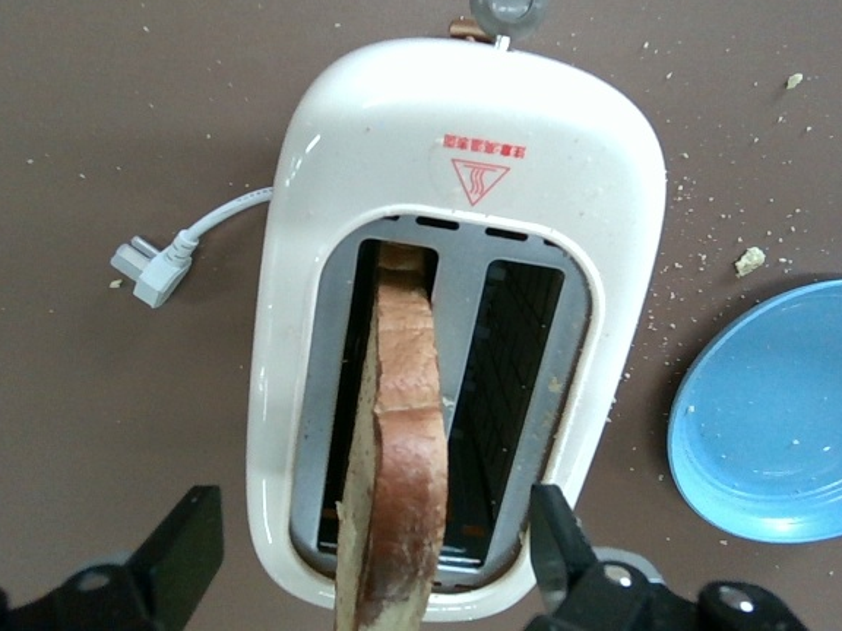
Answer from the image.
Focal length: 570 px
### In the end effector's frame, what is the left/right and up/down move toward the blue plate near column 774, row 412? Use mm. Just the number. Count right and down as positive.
255, 42

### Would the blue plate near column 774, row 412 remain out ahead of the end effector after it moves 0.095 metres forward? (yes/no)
yes

